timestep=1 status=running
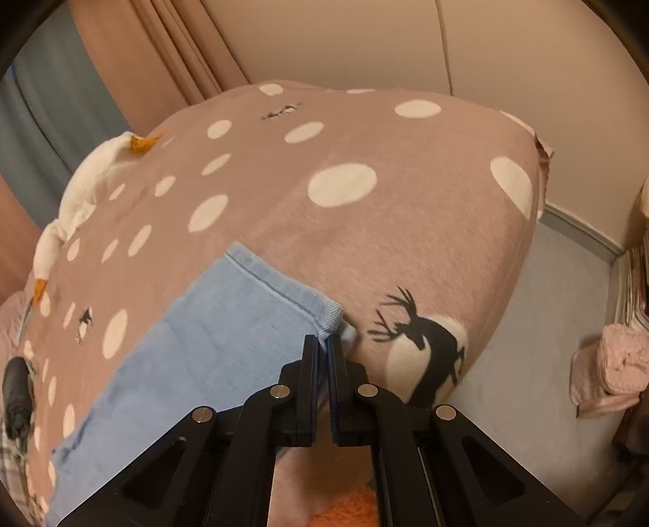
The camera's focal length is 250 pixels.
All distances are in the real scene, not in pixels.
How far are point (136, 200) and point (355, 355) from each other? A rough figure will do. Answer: approx 64 centimeters
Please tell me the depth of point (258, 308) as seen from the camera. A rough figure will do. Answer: About 17 centimeters.
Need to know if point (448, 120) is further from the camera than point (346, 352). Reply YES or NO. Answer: YES
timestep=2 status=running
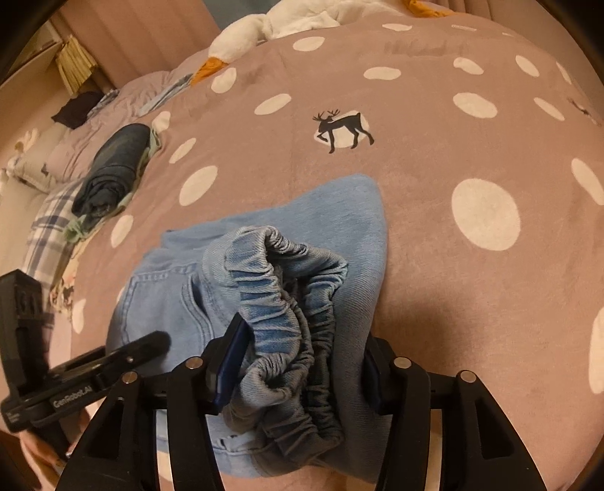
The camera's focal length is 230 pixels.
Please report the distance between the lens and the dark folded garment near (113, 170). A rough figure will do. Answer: The depth is 33 centimeters.
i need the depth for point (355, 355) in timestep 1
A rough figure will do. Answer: Its depth is about 14 centimeters.
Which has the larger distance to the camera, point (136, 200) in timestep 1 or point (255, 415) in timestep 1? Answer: My answer is point (136, 200) in timestep 1.
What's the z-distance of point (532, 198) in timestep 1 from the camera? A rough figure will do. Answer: Around 20 centimeters.
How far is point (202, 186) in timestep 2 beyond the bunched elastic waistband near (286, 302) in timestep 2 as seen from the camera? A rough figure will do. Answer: Around 18 centimeters, I think.
